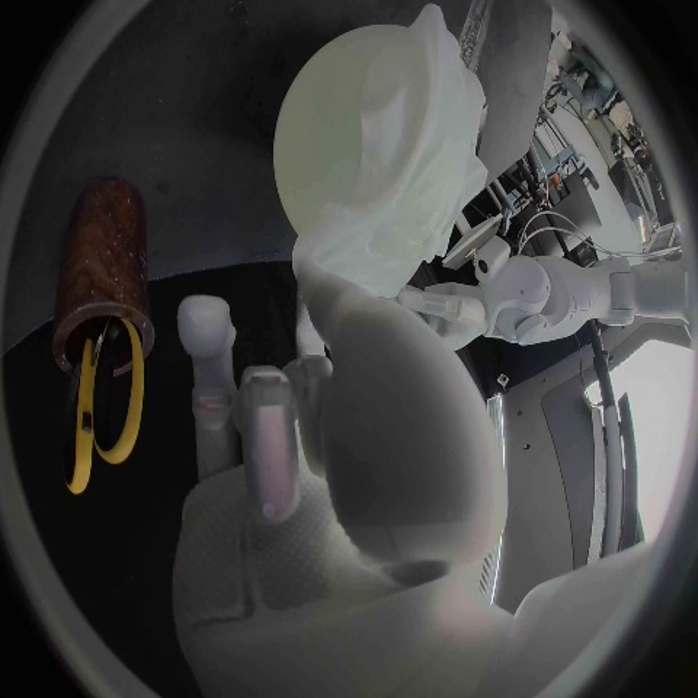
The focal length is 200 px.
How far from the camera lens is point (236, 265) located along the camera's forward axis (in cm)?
24.8

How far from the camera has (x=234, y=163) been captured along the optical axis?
0.14 m

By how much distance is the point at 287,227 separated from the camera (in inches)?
10.20

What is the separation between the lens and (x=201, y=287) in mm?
221

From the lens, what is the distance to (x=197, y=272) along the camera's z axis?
20.6 cm

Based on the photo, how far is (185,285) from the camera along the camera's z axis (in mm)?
198
